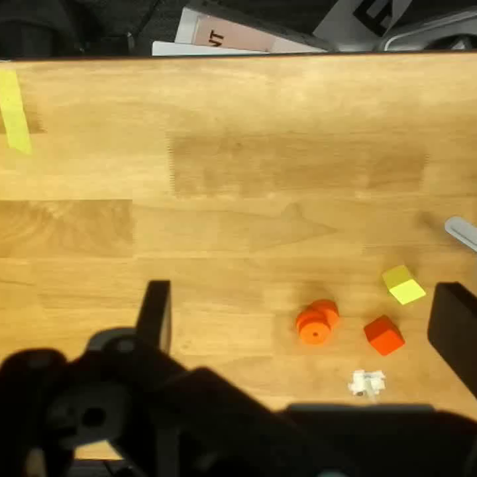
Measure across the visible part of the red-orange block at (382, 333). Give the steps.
Physical size: about 4.1 cm
Edges: (374, 321), (393, 351)
Size in the image = sqrt((393 - 374)^2 + (351 - 321)^2) = 36 px
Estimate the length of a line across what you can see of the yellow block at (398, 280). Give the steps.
Physical size: about 4.2 cm
Edges: (390, 269), (413, 300)
Size in the image = sqrt((413 - 390)^2 + (300 - 269)^2) = 39 px
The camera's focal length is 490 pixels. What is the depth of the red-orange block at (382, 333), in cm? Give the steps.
Depth = focal length * physical size / size in the image = 490 * 4.1 / 36 = 55.8 cm
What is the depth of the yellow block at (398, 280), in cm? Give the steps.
Depth = focal length * physical size / size in the image = 490 * 4.2 / 39 = 52.8 cm
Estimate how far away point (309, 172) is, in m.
0.520
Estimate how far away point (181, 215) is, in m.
0.552
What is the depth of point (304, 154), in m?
0.511
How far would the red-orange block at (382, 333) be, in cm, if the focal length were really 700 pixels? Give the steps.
Depth = focal length * physical size / size in the image = 700 * 4.1 / 36 = 79.7 cm
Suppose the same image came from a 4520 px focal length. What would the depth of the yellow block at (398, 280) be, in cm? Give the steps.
Depth = focal length * physical size / size in the image = 4520 * 4.2 / 39 = 486.8 cm
